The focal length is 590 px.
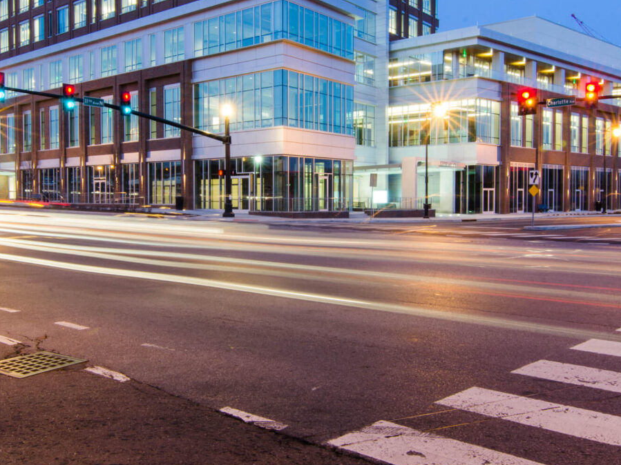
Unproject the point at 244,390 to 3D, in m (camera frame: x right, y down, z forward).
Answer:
(-0.56, 1.34, 5.03)

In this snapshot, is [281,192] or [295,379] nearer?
[295,379]

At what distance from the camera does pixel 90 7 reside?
55.5 meters

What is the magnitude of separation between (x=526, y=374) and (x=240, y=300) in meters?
4.70

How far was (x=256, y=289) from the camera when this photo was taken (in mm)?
10143

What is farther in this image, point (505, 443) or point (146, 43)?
point (146, 43)

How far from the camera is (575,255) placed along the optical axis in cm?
1670

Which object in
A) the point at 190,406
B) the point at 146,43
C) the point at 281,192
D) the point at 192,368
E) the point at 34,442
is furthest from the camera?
the point at 146,43

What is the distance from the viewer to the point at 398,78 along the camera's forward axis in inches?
2246

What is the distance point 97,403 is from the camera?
468 centimetres

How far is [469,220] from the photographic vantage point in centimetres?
4198

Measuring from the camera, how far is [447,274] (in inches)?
486

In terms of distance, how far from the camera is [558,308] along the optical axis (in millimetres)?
8706

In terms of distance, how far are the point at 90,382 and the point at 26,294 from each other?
17.2 feet

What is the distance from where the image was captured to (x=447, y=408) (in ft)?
15.2

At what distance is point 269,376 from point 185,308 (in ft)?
11.1

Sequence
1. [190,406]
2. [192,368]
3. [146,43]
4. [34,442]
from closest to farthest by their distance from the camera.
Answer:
[34,442] → [190,406] → [192,368] → [146,43]

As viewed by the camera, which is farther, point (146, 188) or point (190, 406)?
point (146, 188)

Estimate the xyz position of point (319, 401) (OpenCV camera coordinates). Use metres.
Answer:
(0.07, 1.34, 4.77)

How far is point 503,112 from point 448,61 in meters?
6.83

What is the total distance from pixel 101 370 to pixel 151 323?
2013 mm

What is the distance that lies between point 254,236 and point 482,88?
37080mm

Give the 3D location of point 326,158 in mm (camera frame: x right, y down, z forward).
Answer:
(1166, -5526, 43972)
